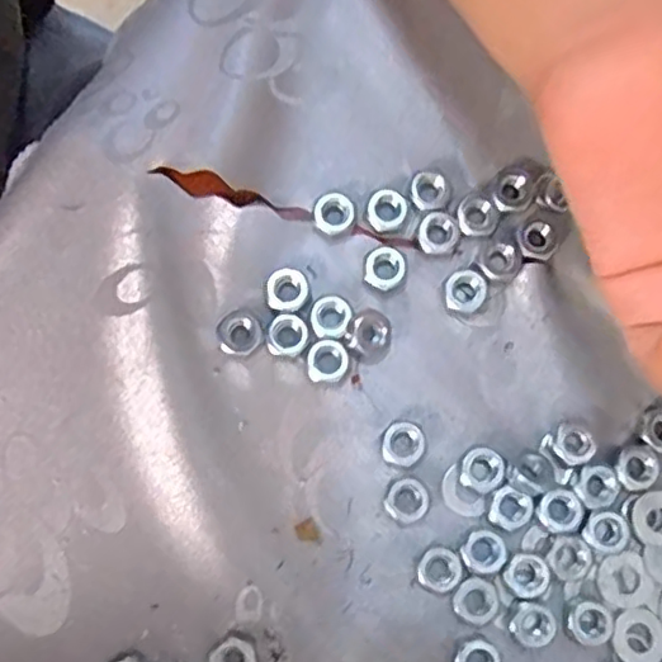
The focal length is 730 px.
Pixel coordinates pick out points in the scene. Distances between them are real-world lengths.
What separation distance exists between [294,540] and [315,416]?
0.123ft

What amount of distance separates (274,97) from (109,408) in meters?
0.110

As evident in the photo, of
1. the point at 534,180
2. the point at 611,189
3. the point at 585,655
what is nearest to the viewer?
the point at 611,189

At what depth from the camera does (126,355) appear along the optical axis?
22.0 cm

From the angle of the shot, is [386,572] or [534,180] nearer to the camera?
[386,572]

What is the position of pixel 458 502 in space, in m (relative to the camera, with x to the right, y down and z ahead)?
(0.038, 0.052, 0.216)

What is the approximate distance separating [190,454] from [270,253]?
66 mm

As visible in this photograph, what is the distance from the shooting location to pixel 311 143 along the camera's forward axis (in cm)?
23.5

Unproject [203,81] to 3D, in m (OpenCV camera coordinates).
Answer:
(-0.040, -0.078, 0.236)

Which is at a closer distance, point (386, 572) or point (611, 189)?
point (611, 189)

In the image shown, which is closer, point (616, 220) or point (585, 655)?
point (616, 220)

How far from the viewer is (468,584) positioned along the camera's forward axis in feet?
0.685

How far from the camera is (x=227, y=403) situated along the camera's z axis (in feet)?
0.715

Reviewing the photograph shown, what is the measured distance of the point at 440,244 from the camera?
0.230 m

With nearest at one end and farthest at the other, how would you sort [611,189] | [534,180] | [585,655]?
[611,189] < [585,655] < [534,180]

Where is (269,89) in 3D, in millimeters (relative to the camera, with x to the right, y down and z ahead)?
(-19, -76, 236)

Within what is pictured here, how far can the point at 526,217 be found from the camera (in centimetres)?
23.3

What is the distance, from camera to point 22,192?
238mm

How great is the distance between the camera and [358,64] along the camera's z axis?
0.786 ft

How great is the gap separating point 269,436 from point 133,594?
0.060 metres

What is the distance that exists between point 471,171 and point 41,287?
0.457 ft

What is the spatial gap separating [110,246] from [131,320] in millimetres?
24

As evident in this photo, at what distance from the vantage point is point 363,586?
0.211 meters
